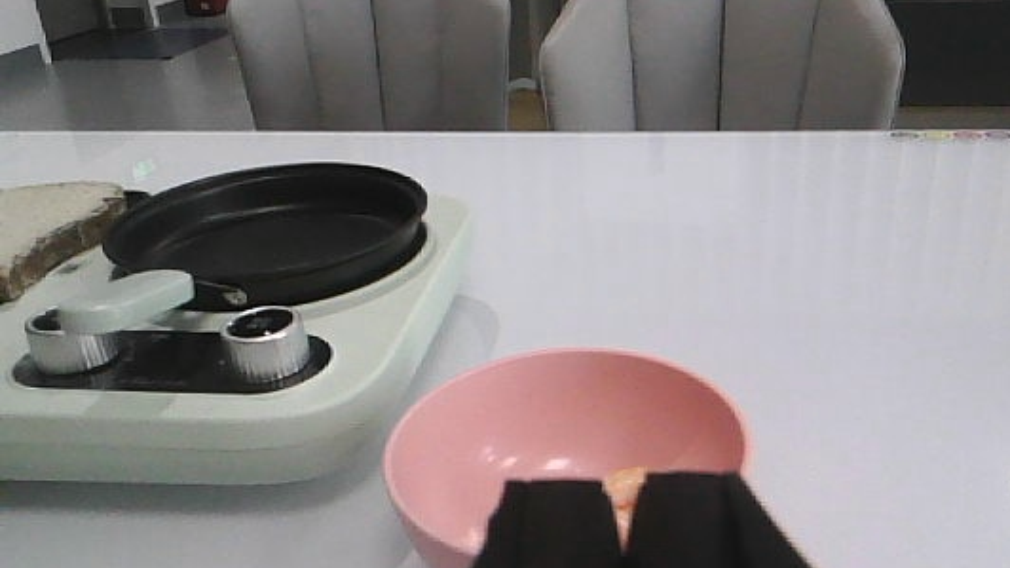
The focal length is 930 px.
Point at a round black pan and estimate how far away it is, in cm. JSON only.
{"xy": [314, 228], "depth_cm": 54.2}
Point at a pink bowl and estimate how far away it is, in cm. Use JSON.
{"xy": [562, 413], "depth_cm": 39.1}
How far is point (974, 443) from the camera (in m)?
0.434
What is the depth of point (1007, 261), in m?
0.612
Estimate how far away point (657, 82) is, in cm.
131.9
